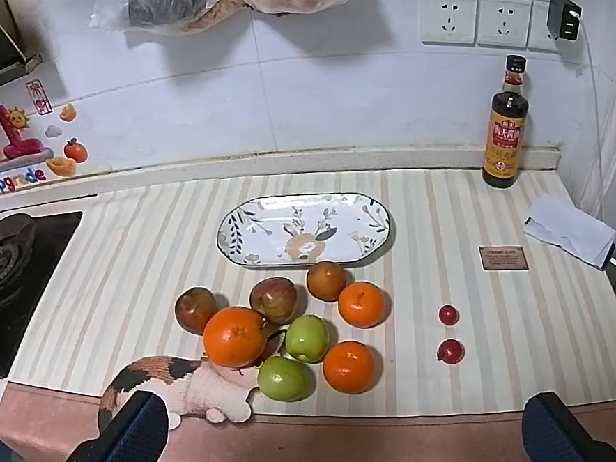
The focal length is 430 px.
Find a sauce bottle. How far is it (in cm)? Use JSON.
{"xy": [507, 134], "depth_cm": 66.3}
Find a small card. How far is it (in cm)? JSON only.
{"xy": [504, 257], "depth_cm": 64.6}
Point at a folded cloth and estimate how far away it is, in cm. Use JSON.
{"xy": [570, 231], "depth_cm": 64.2}
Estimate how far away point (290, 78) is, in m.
0.67
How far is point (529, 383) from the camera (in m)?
0.51
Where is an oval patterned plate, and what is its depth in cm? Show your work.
Pixel: (235, 245)
Edge pixels: (218, 234), (394, 227)
Apparent size = sqrt((394 - 218)^2 + (234 - 227)^2) = 176 px
True size: about 28.8 cm
Distance from the camera = focal length * true size / apparent size = 430 * 28.8 / 176 = 70.4 cm
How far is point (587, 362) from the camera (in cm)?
51.8
